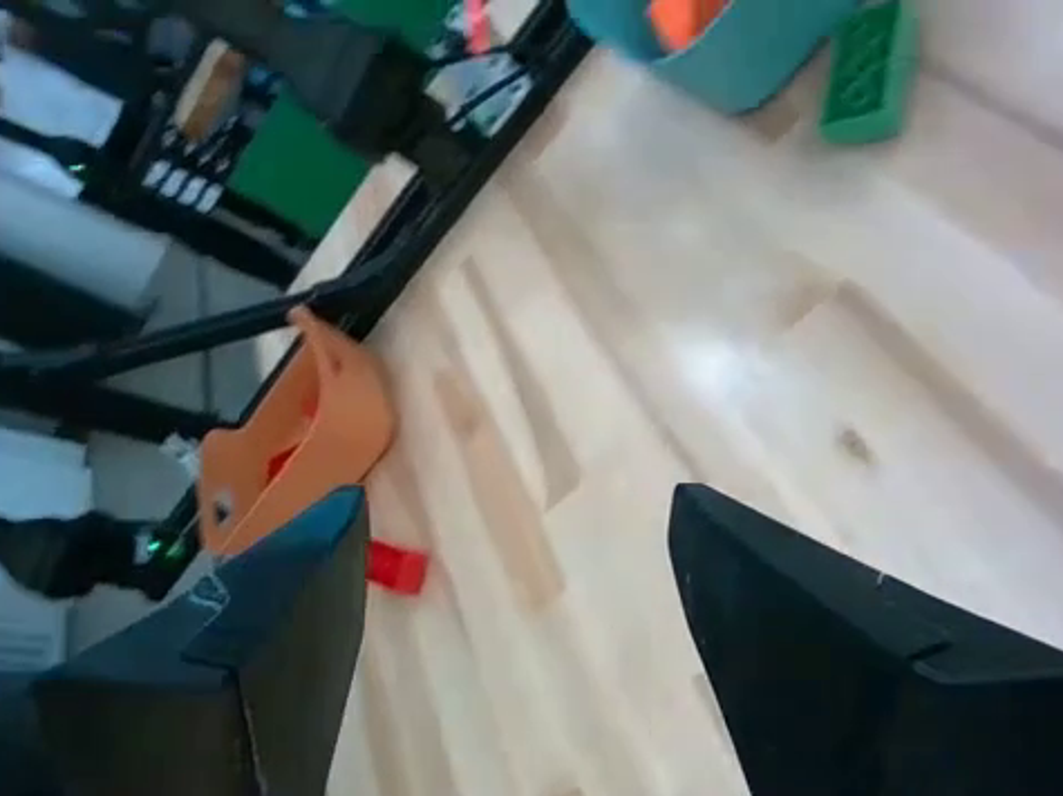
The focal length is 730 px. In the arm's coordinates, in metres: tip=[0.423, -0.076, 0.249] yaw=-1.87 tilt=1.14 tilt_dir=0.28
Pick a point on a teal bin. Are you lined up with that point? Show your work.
Teal bin: at (741, 48)
Spot straight below the gripper: (1047, 678)
Gap right in the image ≈ -0.018 m
Gap up in the image ≈ 0.298 m
Image right, in the arm's axes = (cos(yaw), sin(yaw)) = (cos(-1.87), sin(-1.87)) = (-0.295, -0.956)
Image up, in the arm's axes = (-sin(yaw), cos(yaw)) = (0.956, -0.295)
Move = gap right × image right + gap up × image up = -0.018 × (-0.295, -0.956) + 0.298 × (0.956, -0.295) = (0.290, -0.071) m
New position = tip + move = (0.423, -0.076) + (0.290, -0.071) = (0.713, -0.147) m
Distance to move = √(0.290² + (-0.071)²) = 0.299 m
Lined up (within 0.02 m)? 0.299 ≥ 0.02, so no
